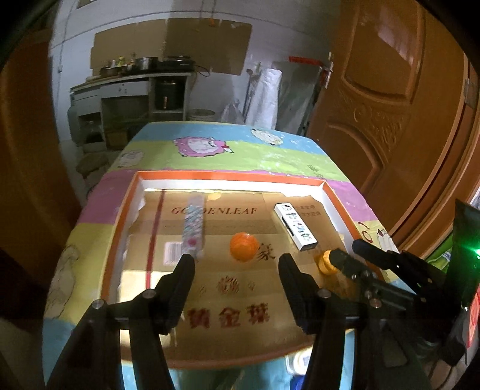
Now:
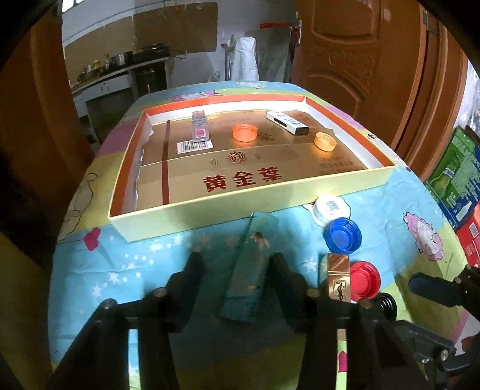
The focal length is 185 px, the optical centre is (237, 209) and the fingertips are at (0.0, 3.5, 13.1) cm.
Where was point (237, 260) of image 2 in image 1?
out of view
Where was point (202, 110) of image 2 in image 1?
[202, 192]
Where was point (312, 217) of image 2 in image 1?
[286, 364]
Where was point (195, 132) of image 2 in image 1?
[187, 240]
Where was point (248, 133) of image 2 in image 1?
[247, 249]
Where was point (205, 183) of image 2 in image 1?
[188, 317]
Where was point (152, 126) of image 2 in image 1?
[144, 193]
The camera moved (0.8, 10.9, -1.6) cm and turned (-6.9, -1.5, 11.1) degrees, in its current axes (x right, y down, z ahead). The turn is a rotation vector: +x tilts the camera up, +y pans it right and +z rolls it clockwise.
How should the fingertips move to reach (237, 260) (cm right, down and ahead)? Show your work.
Match in image 1: out of view, so can't triangulate
Estimated depth: about 12.5 cm
Right of the camera: about -0.1 cm
Down from the camera: about 3.6 cm
From the fingertips = (right, down, depth) - fingertips = (-0.1, 3.6, 12.5) - (0.0, 3.5, 13.1) = (-0.1, 0.1, -0.6) cm
Is that point where the fingertips would close? yes
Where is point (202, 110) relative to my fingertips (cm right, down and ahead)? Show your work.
Match in image 1: (202, 192)
Lens distortion: too large to triangulate
Estimated depth: about 24.8 cm
Right of the camera: about -5.3 cm
Down from the camera: about -15.1 cm
From the fingertips = (right, down, depth) - fingertips = (-5.3, -15.1, 24.8) - (0.0, 3.5, 13.1) = (-5.3, -18.6, 11.7) cm
Is that point where the fingertips would close? no
